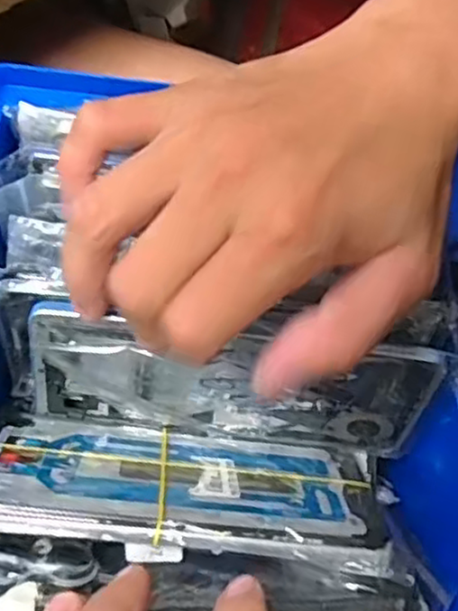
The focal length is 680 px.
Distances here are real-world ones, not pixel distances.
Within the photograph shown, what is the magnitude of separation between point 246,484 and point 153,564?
0.049 m

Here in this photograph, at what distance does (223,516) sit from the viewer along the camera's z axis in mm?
261

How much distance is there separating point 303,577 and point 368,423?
0.079m

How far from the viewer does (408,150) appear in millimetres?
216

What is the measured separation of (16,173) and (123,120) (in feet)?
0.258

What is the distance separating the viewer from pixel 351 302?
0.710 ft

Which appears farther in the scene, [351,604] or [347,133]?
[351,604]

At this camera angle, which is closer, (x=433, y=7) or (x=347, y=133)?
(x=347, y=133)

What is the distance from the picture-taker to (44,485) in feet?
0.864

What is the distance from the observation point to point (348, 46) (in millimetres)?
227

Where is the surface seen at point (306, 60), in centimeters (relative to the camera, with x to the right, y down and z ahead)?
(2.7, -8.5, 22.6)

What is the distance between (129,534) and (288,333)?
93 mm

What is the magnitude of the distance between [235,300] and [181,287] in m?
0.017

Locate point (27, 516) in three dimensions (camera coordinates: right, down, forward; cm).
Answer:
(-6.9, 7.1, 24.8)

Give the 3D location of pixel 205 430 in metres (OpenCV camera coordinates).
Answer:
(-0.011, 0.055, 0.321)

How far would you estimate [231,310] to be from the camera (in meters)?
0.205

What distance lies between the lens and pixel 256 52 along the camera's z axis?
0.938m

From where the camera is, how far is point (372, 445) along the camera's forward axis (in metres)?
0.327

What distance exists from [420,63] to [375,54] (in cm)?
1.6

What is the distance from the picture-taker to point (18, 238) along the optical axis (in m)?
0.265
